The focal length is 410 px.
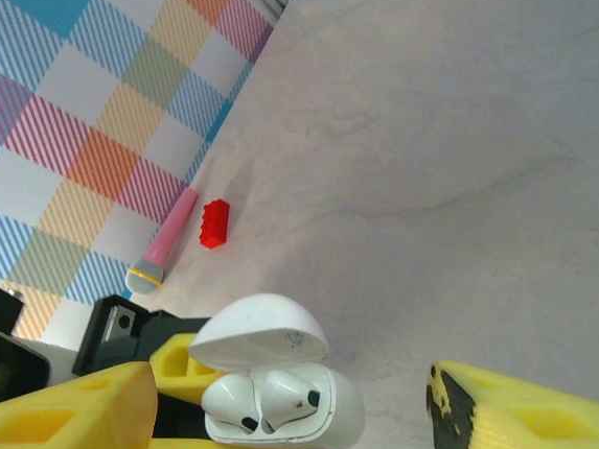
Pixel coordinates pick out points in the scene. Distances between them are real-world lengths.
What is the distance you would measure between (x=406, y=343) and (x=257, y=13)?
677mm

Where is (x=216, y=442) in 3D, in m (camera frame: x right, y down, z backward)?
(-0.025, 0.067, -0.123)

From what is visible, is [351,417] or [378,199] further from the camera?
[378,199]

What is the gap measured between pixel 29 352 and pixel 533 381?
0.286 metres

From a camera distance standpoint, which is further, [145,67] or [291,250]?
[145,67]

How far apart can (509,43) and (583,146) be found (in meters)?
0.141

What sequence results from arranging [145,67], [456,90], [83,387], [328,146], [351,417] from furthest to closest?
[145,67] > [328,146] > [456,90] > [351,417] > [83,387]

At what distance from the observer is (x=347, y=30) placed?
1.899 ft

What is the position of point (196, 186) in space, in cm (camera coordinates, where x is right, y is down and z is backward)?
(-17.0, -6.3, -66.9)

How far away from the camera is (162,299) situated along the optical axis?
1.941ft

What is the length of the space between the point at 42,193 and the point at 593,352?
66.7 centimetres

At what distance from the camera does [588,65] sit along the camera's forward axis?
1.112 feet

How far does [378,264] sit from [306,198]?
0.453ft

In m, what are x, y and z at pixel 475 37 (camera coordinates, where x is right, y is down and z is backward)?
(0.179, -0.192, -0.426)

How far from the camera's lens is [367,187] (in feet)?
1.422

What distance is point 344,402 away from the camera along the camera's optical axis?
0.107m

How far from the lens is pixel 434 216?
369 millimetres

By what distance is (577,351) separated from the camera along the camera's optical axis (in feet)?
0.866

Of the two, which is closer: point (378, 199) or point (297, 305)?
point (297, 305)

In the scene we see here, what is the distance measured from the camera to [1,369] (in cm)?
11.1

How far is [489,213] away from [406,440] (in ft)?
0.617

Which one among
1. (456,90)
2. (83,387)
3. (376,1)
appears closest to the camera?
(83,387)

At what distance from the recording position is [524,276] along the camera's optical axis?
0.302 m
